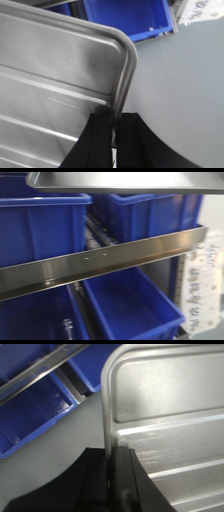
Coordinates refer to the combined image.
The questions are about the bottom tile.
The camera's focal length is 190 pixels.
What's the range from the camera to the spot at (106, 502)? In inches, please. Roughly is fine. 3
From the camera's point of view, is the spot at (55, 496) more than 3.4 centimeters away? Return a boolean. True
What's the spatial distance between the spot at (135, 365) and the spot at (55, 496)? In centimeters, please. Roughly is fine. 9
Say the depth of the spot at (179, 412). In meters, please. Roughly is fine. 0.14
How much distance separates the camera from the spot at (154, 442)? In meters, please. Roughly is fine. 0.14
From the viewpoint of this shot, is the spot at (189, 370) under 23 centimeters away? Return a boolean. True
